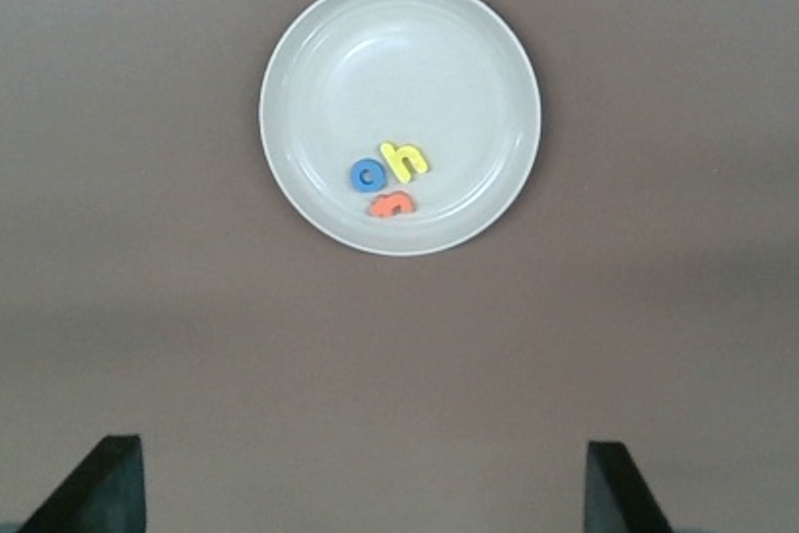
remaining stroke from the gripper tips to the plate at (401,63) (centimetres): 39.0
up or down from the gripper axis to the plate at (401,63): up
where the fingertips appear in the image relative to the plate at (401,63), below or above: below
